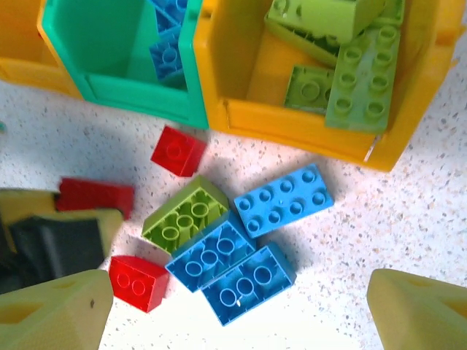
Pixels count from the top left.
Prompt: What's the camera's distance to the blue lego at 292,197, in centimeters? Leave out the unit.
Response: 19.6

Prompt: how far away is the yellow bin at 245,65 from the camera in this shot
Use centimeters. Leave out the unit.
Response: 20.3

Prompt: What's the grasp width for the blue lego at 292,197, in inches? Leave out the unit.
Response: 1.2

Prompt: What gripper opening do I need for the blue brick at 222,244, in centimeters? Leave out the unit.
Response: 3.5

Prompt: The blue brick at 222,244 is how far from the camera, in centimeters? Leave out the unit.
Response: 21.1

